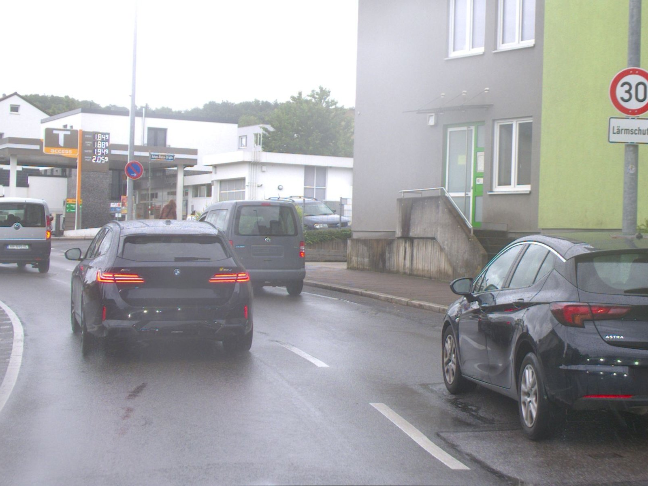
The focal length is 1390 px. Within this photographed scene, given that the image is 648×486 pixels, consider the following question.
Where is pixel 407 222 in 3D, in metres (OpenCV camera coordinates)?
(2.09, -0.50, 34.62)

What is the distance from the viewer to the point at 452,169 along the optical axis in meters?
33.2

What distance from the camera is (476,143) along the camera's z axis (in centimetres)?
3268

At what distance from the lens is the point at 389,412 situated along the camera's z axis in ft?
37.3

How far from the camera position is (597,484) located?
8703 mm

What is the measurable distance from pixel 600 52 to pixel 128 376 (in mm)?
14374

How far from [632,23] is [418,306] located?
645 centimetres

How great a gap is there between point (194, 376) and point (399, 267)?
63.8ft

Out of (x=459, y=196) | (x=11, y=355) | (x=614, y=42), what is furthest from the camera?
(x=459, y=196)

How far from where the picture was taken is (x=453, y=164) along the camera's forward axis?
109ft

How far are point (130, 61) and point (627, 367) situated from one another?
37297 mm

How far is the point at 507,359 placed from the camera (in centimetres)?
891

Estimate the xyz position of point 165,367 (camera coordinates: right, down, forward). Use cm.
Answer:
(-165, 128, 1446)

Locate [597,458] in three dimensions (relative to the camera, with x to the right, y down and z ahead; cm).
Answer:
(174, 136, 882)

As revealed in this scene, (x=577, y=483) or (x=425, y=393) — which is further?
(x=425, y=393)

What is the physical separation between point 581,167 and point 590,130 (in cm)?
70

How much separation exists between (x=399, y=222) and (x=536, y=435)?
1022 inches

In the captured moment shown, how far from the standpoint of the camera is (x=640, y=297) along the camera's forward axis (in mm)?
8849

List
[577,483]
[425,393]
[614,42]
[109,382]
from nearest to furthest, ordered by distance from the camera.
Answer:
[577,483], [425,393], [109,382], [614,42]

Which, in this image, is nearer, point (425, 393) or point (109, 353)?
point (425, 393)

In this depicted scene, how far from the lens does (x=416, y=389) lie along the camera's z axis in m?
12.8

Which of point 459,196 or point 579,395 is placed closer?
point 579,395

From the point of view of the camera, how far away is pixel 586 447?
8921 mm
